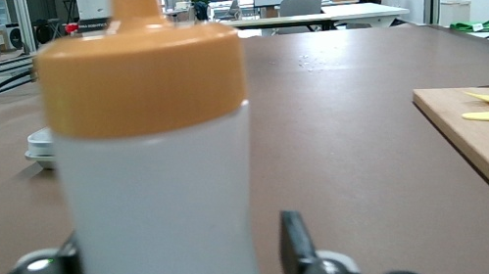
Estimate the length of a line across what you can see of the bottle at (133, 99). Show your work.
Real span: about 5.2 cm
Edge pixels: (44, 110), (245, 87)
Span in the image = sqrt((245 - 44)^2 + (110 - 87)^2) = 202 px
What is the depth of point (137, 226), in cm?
8.6
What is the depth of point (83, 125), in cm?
8.9
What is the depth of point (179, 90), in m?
0.089
